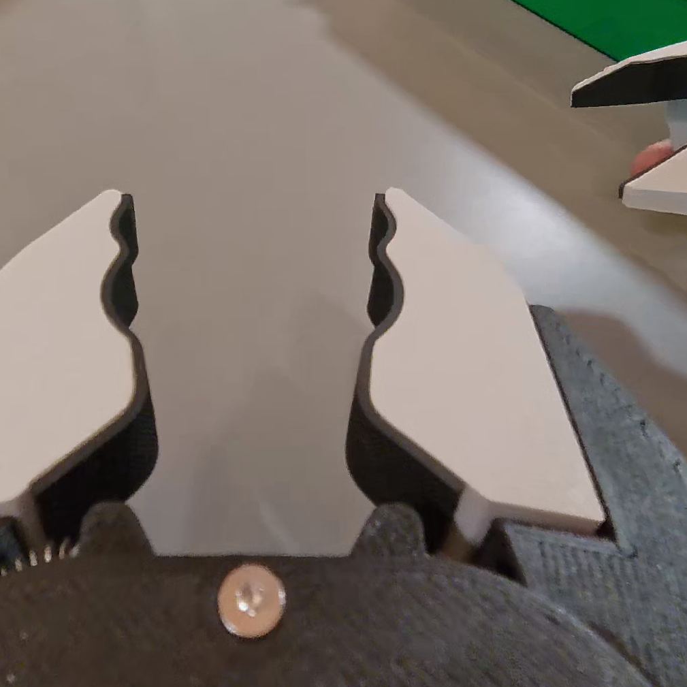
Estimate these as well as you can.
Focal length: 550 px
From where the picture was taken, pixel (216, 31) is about 0.295 m away.
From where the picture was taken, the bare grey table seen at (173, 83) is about 0.268 m away.
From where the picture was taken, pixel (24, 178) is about 0.223 m away.
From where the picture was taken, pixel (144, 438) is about 0.075 m away.
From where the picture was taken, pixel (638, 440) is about 0.079 m away.
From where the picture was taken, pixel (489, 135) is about 0.295 m away.
